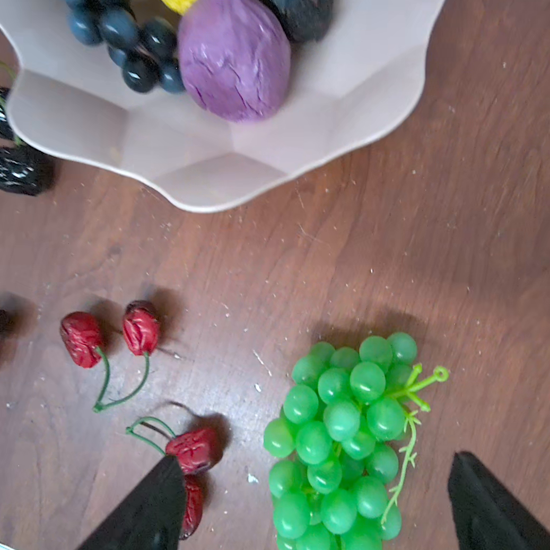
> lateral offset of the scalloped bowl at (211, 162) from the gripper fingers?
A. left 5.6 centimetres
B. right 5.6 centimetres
A
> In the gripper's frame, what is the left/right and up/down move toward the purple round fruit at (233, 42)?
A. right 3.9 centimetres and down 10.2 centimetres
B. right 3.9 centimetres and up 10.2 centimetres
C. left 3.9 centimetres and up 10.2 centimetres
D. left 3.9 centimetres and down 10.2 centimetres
C
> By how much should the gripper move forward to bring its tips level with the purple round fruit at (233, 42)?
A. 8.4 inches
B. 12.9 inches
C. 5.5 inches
C
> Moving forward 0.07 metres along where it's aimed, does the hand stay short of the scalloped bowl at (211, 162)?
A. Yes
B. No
A
